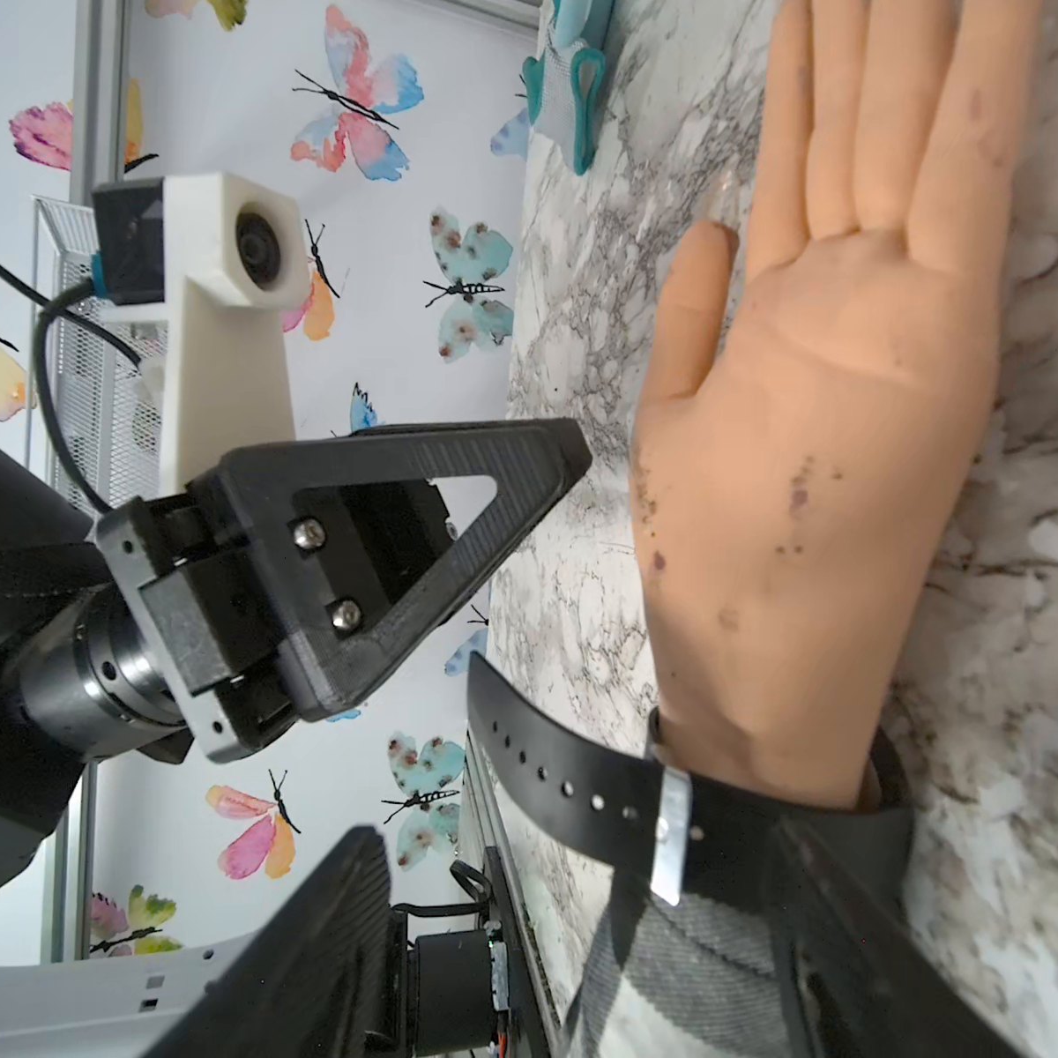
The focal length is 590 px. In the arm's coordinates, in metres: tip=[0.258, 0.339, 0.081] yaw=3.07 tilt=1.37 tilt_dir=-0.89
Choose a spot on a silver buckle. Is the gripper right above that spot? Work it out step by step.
Silver buckle: at (669, 828)
Going straight down, the gripper lands at: (736, 855)
Offset right in the picture ≈ -0.006 m
Offset up in the picture ≈ 0.004 m
Picture right, in the arm's axes = (cos(yaw), sin(yaw)) = (cos(3.07), sin(3.07)) = (-0.997, 0.072)
Picture up, in the arm's axes = (-sin(yaw), cos(yaw)) = (-0.072, -0.997)
Move = offset right * picture right + offset up * picture up = -0.006 * (-0.997, 0.072) + 0.004 * (-0.072, -0.997) = (0.006, -0.004) m
New position = tip + move = (0.258, 0.339) + (0.006, -0.004) = (0.264, 0.335) m
Length of the move = sqrt(0.006^2 + (-0.004)^2) = 0.007 m
Lined up (within 0.02 m)? 0.007 < 0.02, so yes
